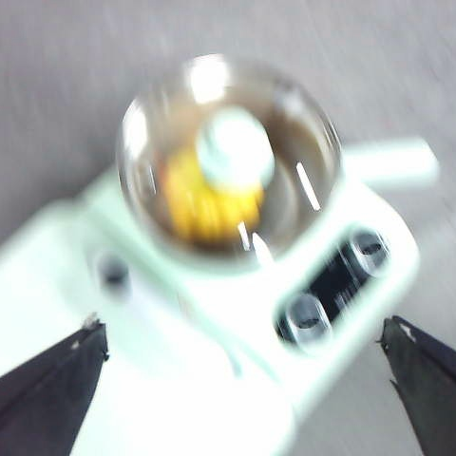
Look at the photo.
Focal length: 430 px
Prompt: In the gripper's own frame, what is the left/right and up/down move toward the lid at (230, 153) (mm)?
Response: Go 11 millimetres to the left and 22 millimetres up.

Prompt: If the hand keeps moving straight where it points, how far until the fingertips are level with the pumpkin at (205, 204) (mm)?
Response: Roughly 186 millimetres.

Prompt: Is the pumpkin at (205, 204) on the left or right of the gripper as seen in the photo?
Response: Hmm, left.

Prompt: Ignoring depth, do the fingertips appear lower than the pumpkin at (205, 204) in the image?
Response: Yes.

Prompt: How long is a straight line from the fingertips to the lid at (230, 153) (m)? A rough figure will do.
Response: About 0.16 metres from the lid at (230, 153).

